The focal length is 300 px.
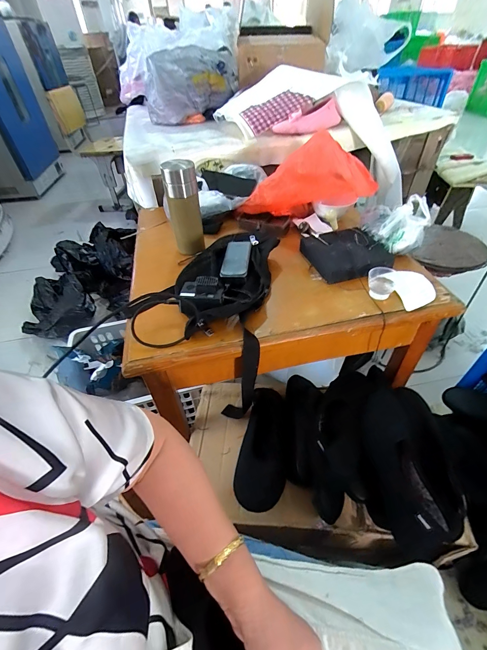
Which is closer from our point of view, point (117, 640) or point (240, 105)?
point (117, 640)

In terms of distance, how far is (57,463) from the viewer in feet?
0.666

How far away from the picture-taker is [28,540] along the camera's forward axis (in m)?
0.175

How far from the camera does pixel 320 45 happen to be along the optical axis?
3.347ft

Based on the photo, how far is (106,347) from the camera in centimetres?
103.0

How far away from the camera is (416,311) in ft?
1.810

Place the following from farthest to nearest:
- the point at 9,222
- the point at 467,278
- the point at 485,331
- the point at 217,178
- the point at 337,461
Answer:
the point at 9,222 → the point at 485,331 → the point at 467,278 → the point at 217,178 → the point at 337,461

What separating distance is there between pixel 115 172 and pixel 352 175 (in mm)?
2156

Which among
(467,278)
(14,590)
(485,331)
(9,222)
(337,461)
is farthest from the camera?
(9,222)

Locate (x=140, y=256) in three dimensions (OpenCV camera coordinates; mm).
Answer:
(-258, -172, 750)

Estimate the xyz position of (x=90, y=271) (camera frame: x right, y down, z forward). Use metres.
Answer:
(-0.823, -0.285, 1.604)

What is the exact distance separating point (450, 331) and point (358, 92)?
34.21 inches

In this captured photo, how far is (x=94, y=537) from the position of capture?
20.3cm

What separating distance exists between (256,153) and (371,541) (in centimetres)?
99.4

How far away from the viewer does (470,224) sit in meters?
1.860

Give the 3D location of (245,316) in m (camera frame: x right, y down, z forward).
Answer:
(0.004, -0.016, 0.528)

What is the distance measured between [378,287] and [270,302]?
8.28 inches

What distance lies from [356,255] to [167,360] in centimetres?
43.3

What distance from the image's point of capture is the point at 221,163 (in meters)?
0.854

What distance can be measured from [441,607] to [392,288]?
462mm

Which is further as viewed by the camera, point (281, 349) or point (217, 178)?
point (217, 178)

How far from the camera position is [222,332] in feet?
1.734

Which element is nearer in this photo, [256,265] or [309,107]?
[256,265]
